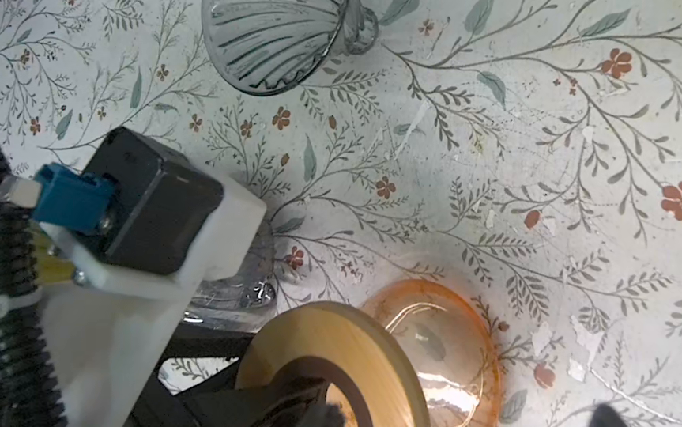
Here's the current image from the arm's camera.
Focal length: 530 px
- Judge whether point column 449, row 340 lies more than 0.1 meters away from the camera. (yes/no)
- Yes
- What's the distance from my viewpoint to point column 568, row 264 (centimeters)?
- Relative to the camera, point column 568, row 264 sits at a depth of 28.0 centimeters.
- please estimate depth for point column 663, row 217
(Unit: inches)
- In camera coordinates, point column 663, row 217 has a depth of 9.7 inches.
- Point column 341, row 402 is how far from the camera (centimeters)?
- Measured from the camera, point column 341, row 402 is 25.1 centimeters away.
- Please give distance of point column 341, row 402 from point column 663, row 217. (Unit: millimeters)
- A straight line from point column 341, row 402 to point column 663, row 217 would be 176 millimeters long.
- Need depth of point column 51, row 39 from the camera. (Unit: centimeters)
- Point column 51, row 39 has a depth from the camera of 60.6 centimeters.
